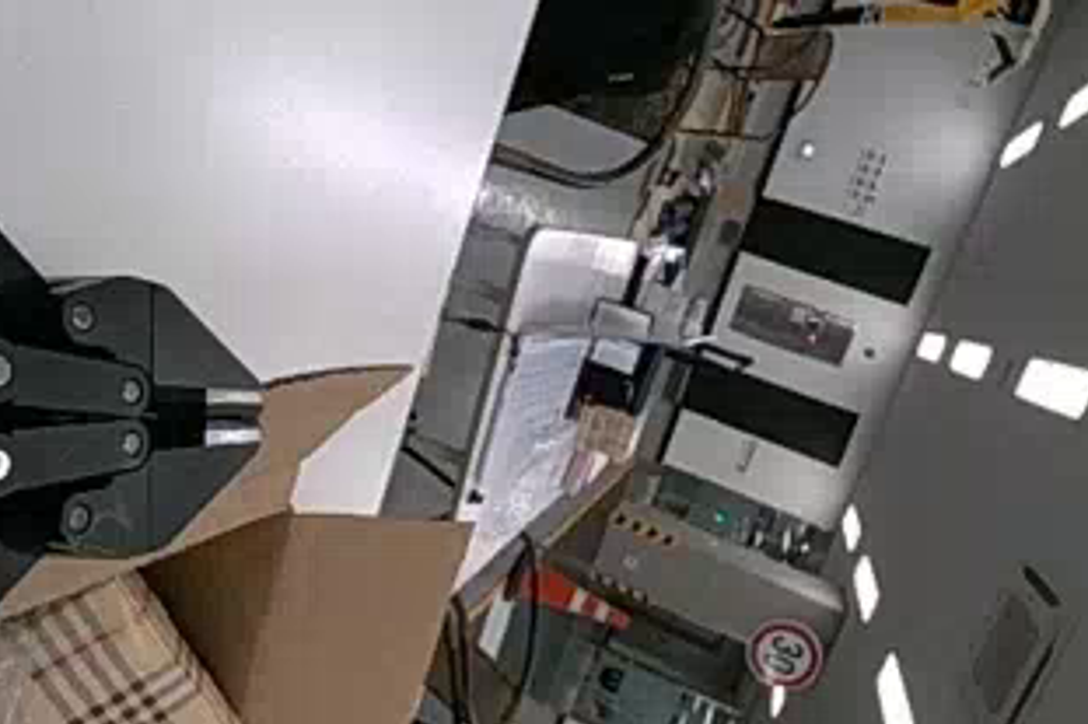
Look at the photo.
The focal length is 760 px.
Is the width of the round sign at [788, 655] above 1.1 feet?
yes
